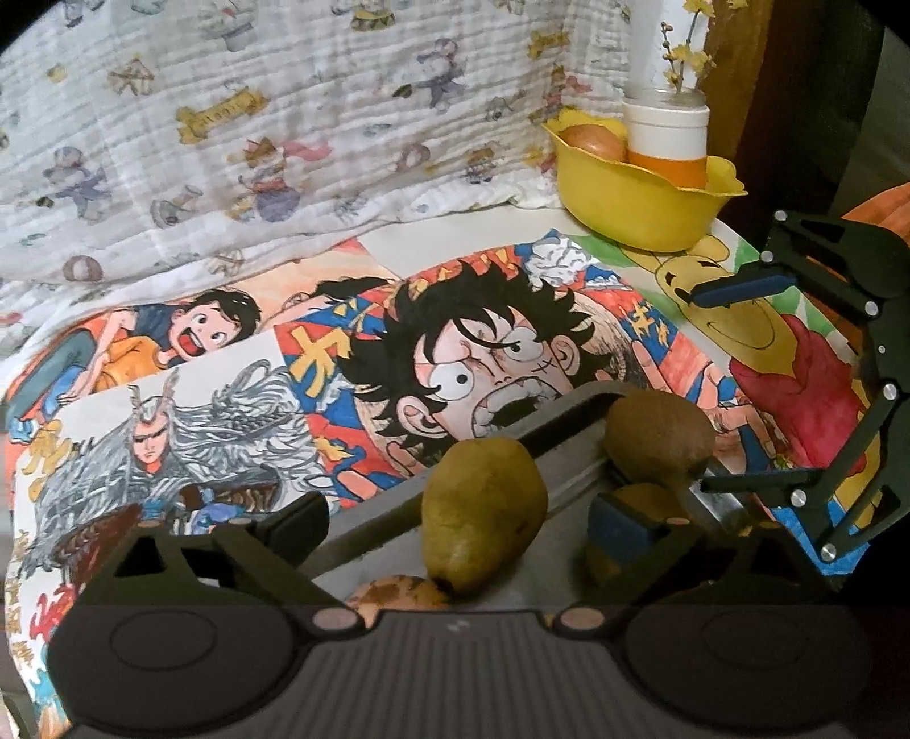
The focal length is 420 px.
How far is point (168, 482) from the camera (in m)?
0.209
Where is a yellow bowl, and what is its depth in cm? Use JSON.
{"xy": [620, 201], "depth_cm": 33.1}
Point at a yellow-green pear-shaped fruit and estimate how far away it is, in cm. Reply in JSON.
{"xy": [484, 493], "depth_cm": 16.9}
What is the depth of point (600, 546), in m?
0.130
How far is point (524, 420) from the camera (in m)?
0.243
